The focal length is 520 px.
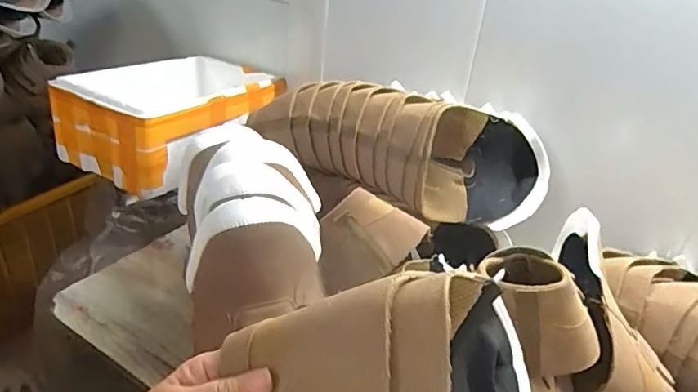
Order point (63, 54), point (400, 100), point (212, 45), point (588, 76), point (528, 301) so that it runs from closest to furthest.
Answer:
point (528, 301)
point (400, 100)
point (588, 76)
point (63, 54)
point (212, 45)

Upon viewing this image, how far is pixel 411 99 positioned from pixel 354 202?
8.77 inches

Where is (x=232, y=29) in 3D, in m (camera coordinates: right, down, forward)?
(-0.303, -0.432, 1.346)

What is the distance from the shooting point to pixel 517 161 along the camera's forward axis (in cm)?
85.2

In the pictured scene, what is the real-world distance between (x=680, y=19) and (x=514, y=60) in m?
0.260

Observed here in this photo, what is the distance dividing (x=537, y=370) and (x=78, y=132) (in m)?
0.876

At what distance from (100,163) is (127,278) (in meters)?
0.288

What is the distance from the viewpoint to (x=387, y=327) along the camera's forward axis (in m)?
0.280

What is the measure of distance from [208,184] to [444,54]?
0.748 metres

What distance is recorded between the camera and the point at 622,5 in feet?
2.812

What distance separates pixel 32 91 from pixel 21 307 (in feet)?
1.794

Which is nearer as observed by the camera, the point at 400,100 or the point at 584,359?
the point at 584,359

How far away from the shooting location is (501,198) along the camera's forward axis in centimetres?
84.0

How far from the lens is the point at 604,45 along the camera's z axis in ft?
2.925

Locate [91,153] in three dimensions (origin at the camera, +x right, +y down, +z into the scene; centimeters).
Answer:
(-49.2, -8.0, 98.8)

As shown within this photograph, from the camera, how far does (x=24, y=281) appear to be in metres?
1.284

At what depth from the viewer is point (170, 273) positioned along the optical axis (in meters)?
0.855

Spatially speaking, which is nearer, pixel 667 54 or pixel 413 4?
pixel 667 54

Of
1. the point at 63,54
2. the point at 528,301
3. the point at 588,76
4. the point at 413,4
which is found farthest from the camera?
the point at 63,54

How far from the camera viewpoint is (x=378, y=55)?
1247 mm

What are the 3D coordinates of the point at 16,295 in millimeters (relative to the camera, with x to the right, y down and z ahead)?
(-831, 248, 1294)

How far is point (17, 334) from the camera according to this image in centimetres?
134.1

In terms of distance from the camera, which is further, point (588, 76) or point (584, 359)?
point (588, 76)
